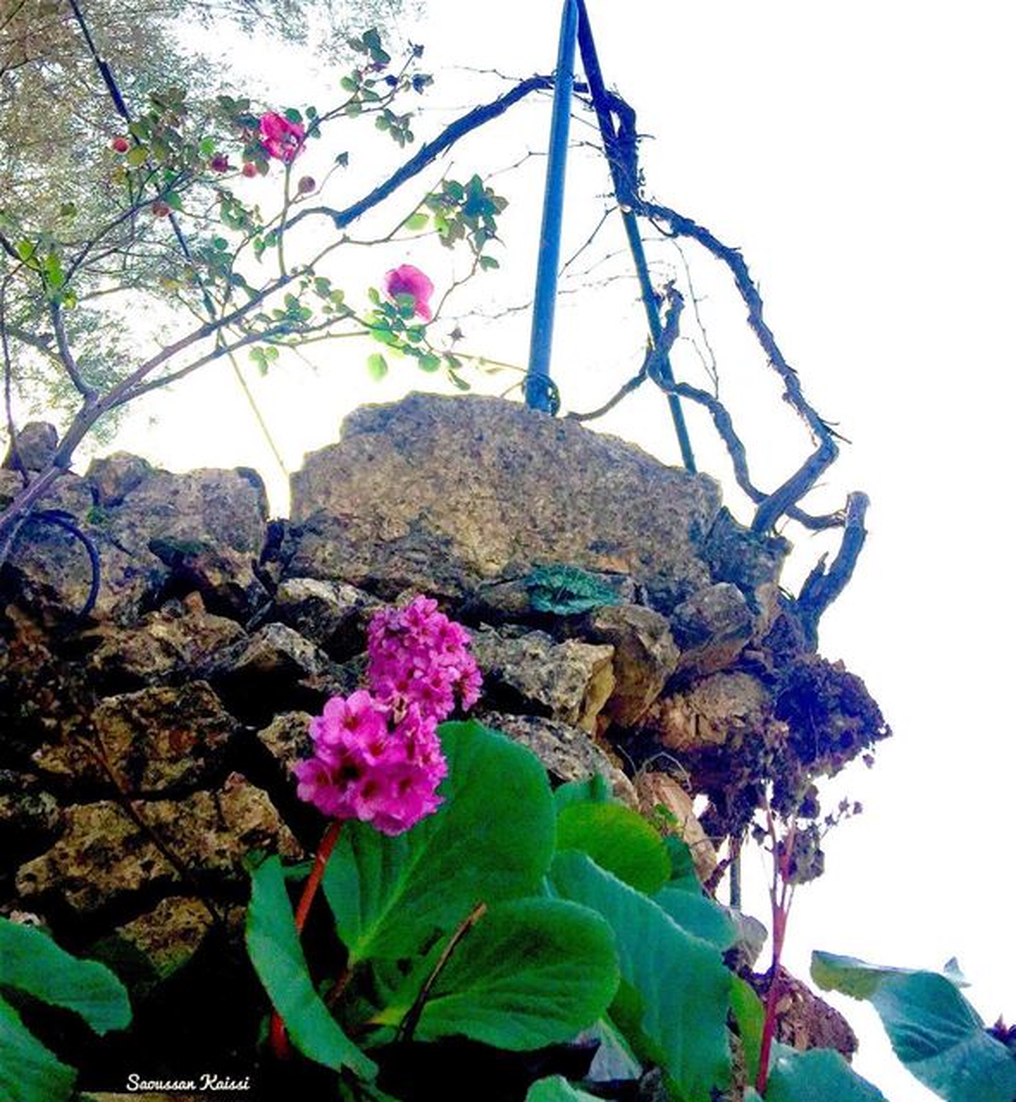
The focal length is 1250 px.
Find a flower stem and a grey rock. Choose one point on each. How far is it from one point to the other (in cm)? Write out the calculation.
Flower stem: at (302, 922), depth ≈ 75.5 cm
Grey rock: at (488, 501), depth ≈ 171.6 cm
Offset in the image plane ≈ 30.8 cm
Depth offset = 171.6 − 75.5 = 96.1 cm
Total distance = √(offset in the image plane² + depth offset²) = √(30.8² + 96.1²) = 100.9 cm
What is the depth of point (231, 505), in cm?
153.6
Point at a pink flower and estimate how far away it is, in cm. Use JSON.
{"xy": [391, 722], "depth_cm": 77.8}
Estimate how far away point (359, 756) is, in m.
0.760
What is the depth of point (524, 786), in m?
0.820
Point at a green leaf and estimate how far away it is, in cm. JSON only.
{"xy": [519, 978], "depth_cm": 75.4}
